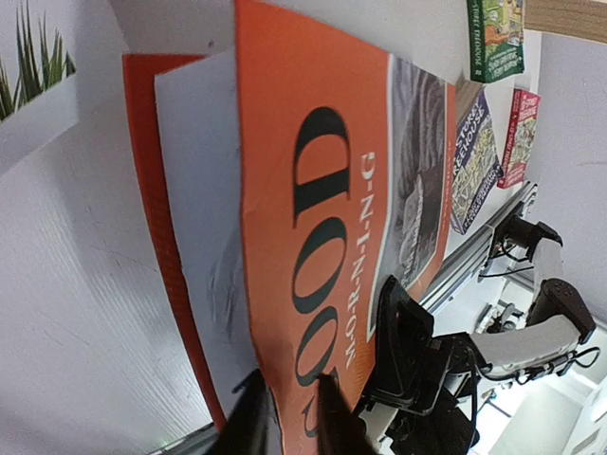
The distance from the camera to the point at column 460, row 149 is 34.2 cm.
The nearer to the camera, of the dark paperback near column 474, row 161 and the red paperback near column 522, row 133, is the dark paperback.
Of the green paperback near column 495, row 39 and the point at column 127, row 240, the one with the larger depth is the green paperback near column 495, row 39.
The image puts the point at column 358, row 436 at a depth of 6.0 cm.
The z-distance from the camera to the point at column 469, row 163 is 37.4 cm.
